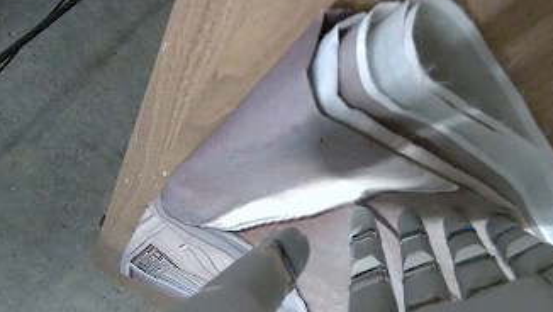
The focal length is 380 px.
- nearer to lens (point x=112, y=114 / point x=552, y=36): point x=552, y=36
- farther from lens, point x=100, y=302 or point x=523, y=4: point x=100, y=302
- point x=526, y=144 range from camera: 5.0 inches
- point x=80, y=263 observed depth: 33.2 inches
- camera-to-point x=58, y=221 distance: 33.2 inches
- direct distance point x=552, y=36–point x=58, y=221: 35.3 inches
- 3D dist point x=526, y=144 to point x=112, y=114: 35.8 inches
